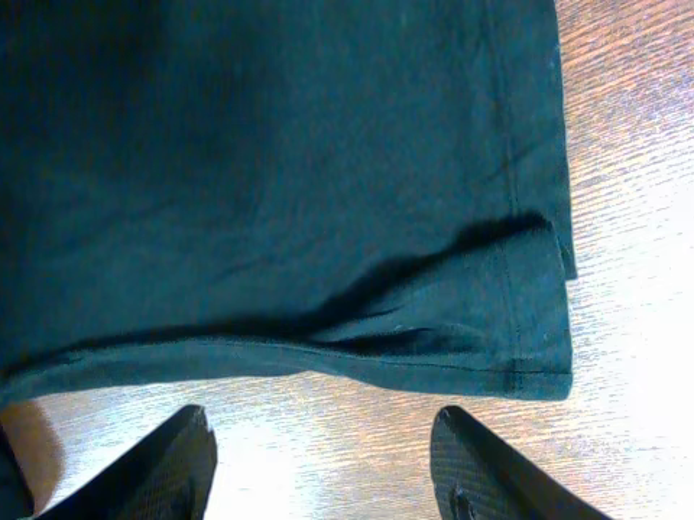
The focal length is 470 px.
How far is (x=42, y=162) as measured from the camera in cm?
25.4

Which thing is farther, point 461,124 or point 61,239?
point 61,239

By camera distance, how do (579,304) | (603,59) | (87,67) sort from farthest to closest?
(87,67) → (579,304) → (603,59)

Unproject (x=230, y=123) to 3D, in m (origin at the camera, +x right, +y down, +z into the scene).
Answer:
(-0.056, -0.065, 0.221)

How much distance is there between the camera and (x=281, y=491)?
0.898 ft

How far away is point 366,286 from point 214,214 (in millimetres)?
85

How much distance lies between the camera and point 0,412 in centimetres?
32.4

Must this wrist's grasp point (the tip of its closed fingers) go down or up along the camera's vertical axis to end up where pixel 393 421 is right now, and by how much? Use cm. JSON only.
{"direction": "down", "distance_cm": 4.8}

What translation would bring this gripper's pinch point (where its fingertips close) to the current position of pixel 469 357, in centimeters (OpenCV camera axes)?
(6.0, 0.9, 11.8)

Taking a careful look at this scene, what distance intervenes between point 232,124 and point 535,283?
154mm

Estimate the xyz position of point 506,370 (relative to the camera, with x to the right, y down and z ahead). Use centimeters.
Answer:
(7.0, 4.9, 21.1)

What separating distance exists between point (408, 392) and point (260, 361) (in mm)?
78

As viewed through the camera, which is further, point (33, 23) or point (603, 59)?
point (33, 23)

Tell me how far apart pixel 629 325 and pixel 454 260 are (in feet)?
0.250

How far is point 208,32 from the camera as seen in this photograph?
21.3 centimetres

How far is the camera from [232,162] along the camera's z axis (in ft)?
0.739

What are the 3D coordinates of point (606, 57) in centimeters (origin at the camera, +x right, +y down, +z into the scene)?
(9.6, -7.6, 17.9)

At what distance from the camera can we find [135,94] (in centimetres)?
23.0

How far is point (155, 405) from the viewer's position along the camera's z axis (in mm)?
283

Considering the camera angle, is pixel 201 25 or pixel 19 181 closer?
pixel 201 25

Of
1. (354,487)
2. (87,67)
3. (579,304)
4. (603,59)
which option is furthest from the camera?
(354,487)

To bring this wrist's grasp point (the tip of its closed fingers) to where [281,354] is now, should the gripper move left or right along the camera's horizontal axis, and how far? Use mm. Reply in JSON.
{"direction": "left", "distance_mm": 28}

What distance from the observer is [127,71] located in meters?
0.228

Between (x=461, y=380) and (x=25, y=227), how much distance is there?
0.262 metres

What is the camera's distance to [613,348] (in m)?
0.205

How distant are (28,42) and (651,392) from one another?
0.348 metres

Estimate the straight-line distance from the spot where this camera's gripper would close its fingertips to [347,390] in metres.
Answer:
0.154
